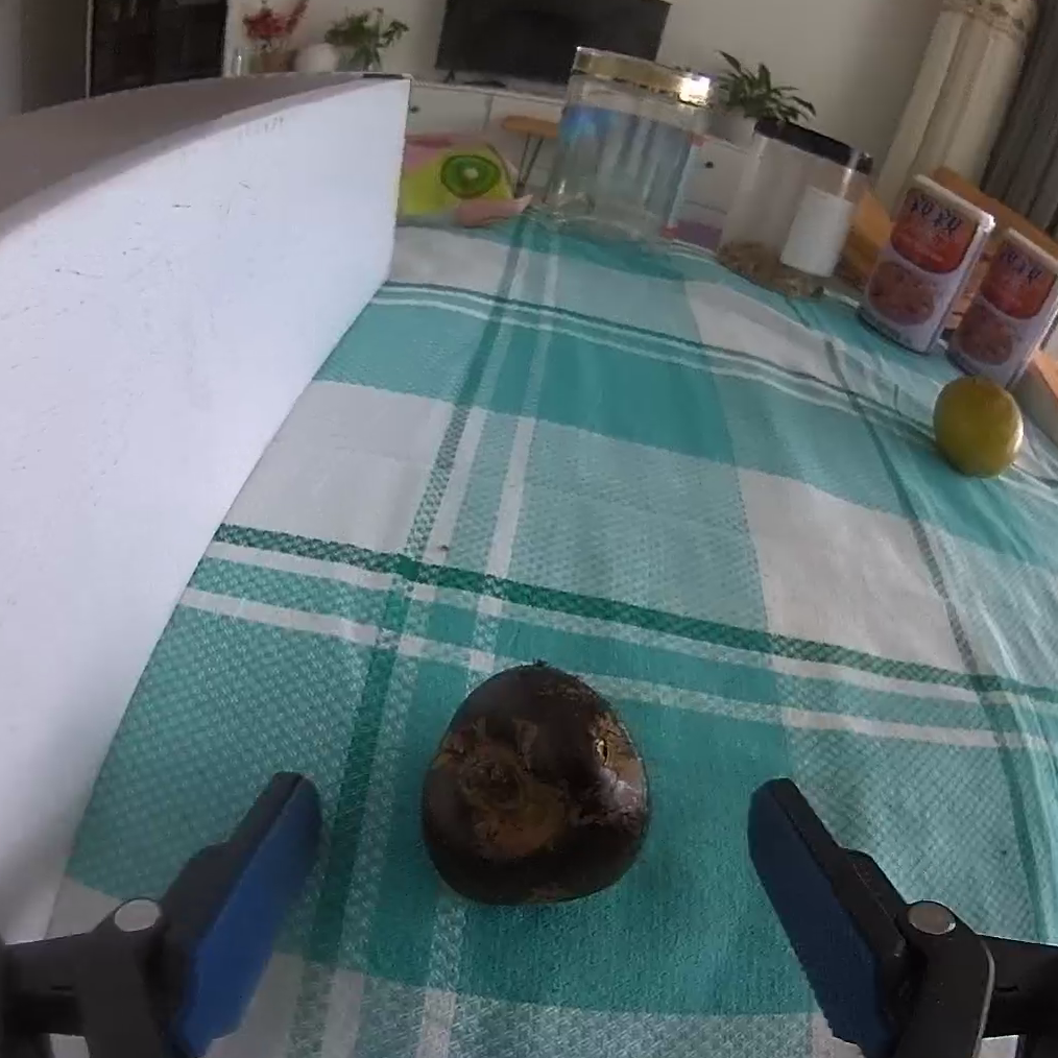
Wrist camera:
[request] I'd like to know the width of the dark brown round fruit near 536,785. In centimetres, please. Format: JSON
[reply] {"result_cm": 3.9}
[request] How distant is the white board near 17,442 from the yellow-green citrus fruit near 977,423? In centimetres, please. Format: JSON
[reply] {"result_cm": 34.1}
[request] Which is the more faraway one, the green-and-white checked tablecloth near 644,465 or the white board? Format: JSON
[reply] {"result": "green-and-white checked tablecloth"}
